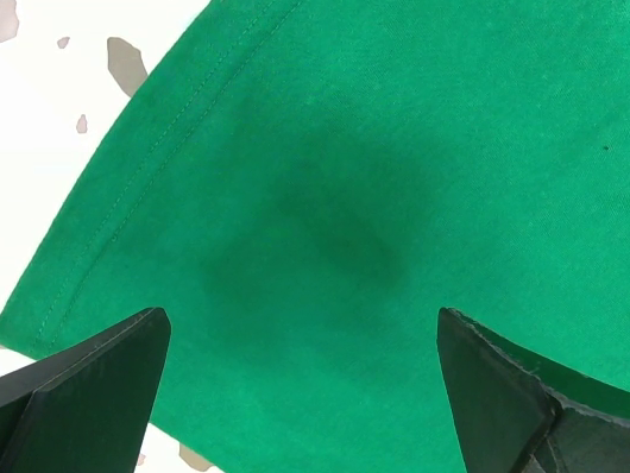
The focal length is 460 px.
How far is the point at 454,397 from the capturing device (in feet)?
0.418

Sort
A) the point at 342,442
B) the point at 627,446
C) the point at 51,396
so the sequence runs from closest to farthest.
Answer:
1. the point at 627,446
2. the point at 51,396
3. the point at 342,442

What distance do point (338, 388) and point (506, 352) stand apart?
0.342 feet

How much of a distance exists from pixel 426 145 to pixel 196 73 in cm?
8.1

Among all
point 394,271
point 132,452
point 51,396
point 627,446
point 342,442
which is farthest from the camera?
point 342,442

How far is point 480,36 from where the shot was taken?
0.149m

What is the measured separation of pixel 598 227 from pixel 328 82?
113 mm

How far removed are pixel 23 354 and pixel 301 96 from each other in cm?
15.2

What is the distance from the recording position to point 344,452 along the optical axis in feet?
0.666

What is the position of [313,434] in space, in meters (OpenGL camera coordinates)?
(-0.001, -0.086, -0.200)

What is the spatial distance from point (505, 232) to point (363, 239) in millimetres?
53

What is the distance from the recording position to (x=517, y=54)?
0.494 ft

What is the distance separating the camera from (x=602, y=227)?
6.64 inches

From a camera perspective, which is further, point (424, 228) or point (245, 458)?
point (245, 458)

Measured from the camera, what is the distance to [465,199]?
16.6 centimetres

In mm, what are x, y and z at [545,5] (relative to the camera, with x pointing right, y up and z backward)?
(74, 74, -146)

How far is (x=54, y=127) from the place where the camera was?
0.528ft

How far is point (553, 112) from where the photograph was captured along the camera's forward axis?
0.156 metres

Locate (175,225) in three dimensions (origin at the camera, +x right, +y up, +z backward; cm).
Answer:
(-5.1, 0.4, -17.1)

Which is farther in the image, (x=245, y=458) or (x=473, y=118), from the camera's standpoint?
(x=245, y=458)

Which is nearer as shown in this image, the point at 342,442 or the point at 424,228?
the point at 424,228

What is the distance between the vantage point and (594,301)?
17.8 cm

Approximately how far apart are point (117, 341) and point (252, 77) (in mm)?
93
